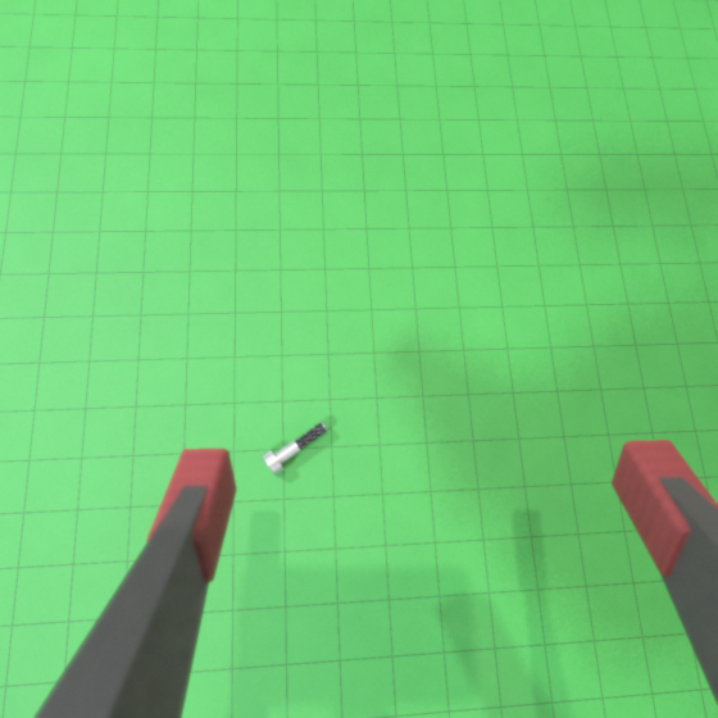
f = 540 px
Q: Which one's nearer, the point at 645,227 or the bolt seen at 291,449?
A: bolt seen at 291,449
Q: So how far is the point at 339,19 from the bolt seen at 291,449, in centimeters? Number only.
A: 16
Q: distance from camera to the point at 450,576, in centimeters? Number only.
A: 16
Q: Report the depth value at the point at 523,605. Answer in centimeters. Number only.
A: 16
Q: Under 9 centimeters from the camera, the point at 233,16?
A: No
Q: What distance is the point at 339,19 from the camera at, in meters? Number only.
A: 0.21
